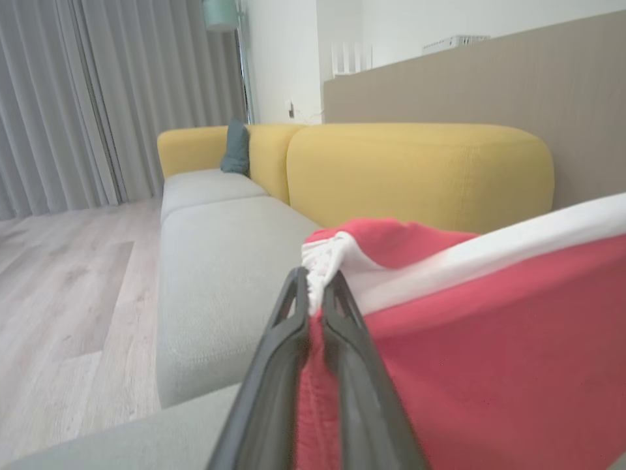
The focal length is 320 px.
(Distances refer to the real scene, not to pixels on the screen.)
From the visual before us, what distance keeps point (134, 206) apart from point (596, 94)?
3373 millimetres

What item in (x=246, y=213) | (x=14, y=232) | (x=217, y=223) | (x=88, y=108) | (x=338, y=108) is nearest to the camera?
(x=217, y=223)

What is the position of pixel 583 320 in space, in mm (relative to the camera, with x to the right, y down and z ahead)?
(105, 33, 119)

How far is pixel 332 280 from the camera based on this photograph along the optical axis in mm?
96

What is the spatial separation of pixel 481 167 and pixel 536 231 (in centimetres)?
59.2

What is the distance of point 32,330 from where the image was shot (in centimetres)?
121.8

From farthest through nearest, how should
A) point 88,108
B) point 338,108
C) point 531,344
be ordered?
point 88,108, point 338,108, point 531,344

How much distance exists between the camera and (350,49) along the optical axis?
1753 mm

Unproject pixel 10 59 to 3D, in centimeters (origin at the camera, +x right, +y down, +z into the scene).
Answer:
(-259.0, -150.7, 264.6)

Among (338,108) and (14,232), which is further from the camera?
(14,232)

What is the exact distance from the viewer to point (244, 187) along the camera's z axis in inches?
72.93

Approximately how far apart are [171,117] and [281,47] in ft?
5.26

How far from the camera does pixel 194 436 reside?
0.37 metres

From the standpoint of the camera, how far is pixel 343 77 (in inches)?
61.82

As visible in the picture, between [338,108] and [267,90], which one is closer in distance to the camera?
[338,108]

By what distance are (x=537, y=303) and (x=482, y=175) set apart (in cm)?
59.6

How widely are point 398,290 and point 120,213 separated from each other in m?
3.30

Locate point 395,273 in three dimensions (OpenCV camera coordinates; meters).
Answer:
(0.028, 0.013, 0.107)

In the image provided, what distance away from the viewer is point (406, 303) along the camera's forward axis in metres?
0.11

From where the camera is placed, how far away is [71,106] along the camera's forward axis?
2.91 meters

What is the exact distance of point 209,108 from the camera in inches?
133.57

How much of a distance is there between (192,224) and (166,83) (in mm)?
2647

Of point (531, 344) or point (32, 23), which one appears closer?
point (531, 344)
